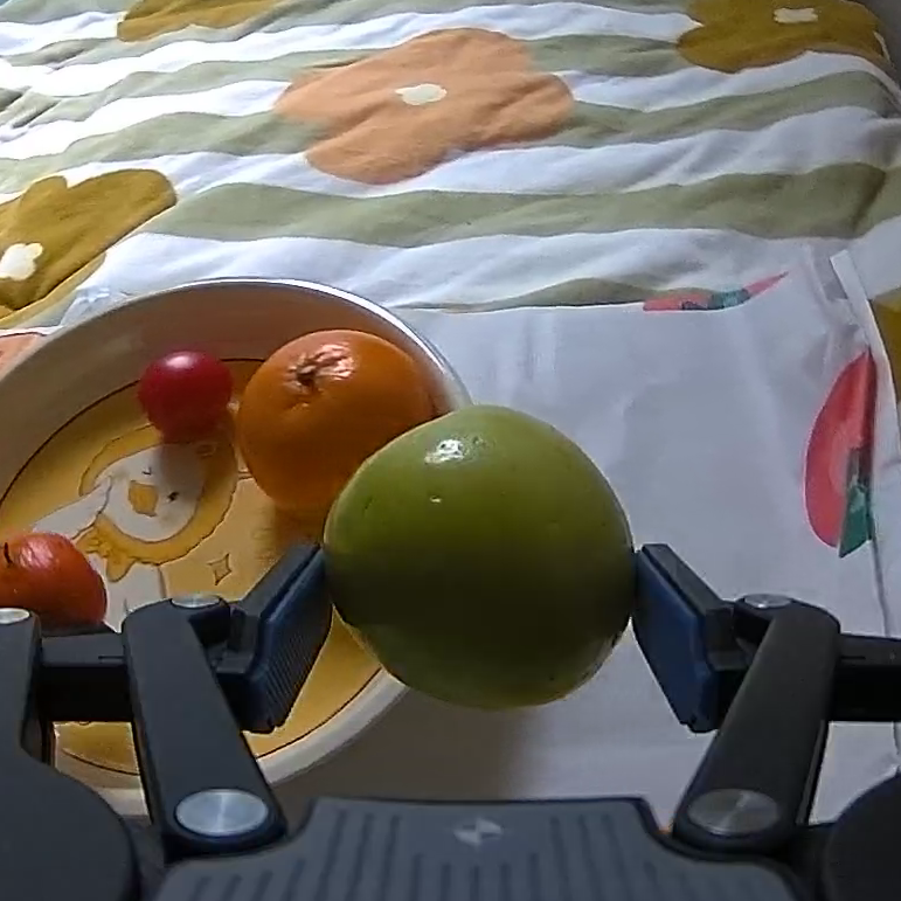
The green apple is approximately 4.5 cm in width.
